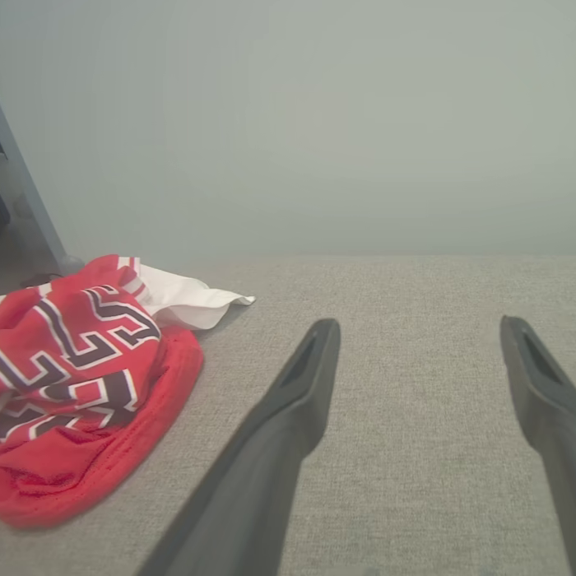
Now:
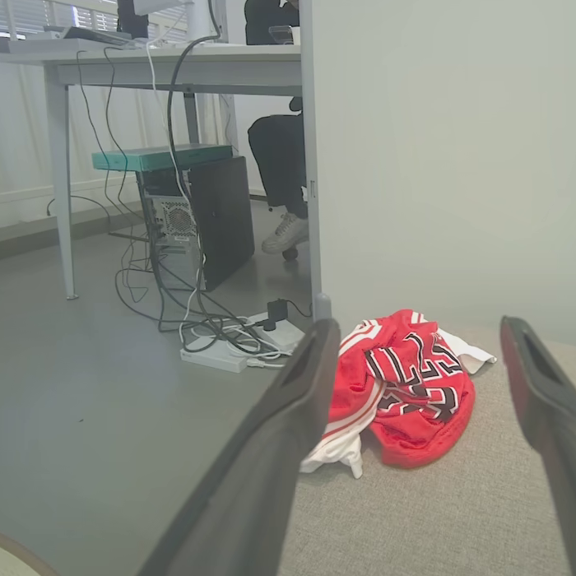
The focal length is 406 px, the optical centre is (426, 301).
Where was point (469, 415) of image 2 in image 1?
[179, 399]
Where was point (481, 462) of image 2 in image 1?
[187, 475]
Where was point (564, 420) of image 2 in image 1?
on the gripper
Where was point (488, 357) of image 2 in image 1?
[233, 299]
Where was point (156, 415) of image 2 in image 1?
out of view
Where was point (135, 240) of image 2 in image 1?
out of view
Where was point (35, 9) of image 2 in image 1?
out of view
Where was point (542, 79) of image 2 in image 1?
out of view
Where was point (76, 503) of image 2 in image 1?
out of view
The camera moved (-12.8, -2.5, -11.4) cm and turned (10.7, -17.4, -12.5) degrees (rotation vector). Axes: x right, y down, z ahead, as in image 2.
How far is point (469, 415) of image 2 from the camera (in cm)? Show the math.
Match in image 1: (179, 399)
Lens distortion: small
Corrected for the turn = (179, 399) rotated by (-10.7, 17.4, 12.5) degrees = (296, 425)
Shift in x = 296 - 469 = -173 px
Pixels from centre = 296 - 426 = -130 px
Depth = (focal length * move right - pixels from centre * move ahead) / shift = (406 * (-12.8) - (-130) * (-11.4)) / (-173) = (-5196.8 - 1482) / (-173) = -6678.8 / (-173) = 38.6 cm
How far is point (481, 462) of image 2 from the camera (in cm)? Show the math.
Match in image 1: (187, 475)
Lens distortion: small
Corrected for the turn = (187, 475) rotated by (-10.7, 17.4, 12.5) degrees = (282, 499)
Shift in x = 282 - 481 = -199 px
Pixels from centre = 282 - 426 = -144 px
Depth = (focal length * move right - pixels from centre * move ahead) / shift = (406 * (-12.8) - (-144) * (-11.4)) / (-199) = (-5196.8 - 1641.6) / (-199) = -6838.4 / (-199) = 34.4 cm
